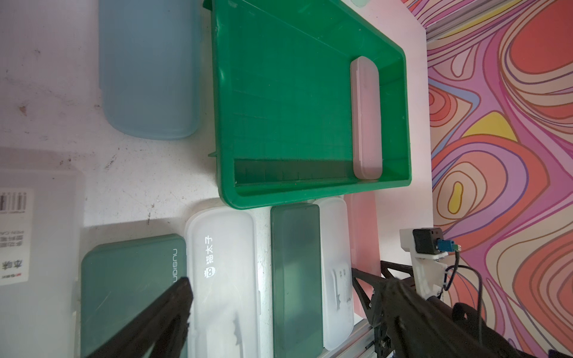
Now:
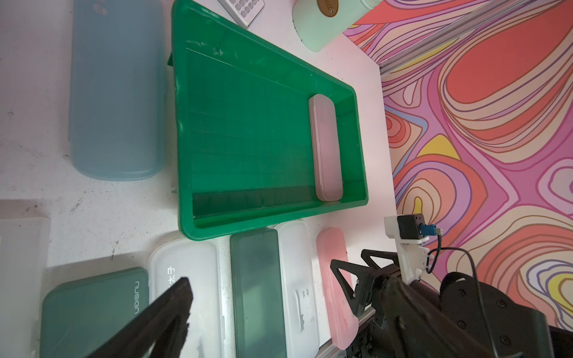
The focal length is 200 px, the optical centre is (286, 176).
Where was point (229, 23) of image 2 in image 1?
out of view
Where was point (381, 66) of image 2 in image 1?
[428, 31]
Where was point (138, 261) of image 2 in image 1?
[174, 227]
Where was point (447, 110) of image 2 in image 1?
[507, 82]
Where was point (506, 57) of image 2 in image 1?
out of view
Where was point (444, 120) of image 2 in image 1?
[501, 95]
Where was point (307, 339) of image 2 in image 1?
[342, 318]
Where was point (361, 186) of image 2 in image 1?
[405, 164]
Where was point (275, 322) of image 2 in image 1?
[310, 301]
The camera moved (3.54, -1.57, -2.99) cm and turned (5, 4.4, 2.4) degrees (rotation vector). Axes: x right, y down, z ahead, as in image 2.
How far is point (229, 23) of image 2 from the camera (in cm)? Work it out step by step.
In image 1: out of view, so can't triangulate
Depth ≈ 25.4 cm
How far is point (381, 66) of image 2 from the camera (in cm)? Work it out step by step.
In image 1: (428, 31)
Lens distortion: small, but non-square pixels can throw off triangulation
Depth ≈ 76.4 cm
